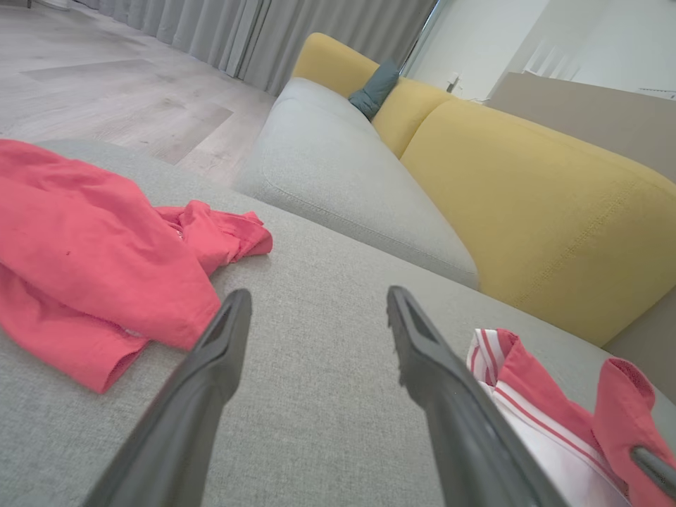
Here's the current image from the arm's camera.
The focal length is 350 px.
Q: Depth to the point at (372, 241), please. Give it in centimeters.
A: 68.5 centimeters
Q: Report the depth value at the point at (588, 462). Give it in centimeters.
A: 25.5 centimeters
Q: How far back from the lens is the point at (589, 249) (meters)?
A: 0.680 meters
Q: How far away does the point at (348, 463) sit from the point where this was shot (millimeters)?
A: 201 millimeters
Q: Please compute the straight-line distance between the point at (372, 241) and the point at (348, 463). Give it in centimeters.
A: 51.0 centimeters
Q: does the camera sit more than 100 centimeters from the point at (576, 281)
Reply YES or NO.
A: NO
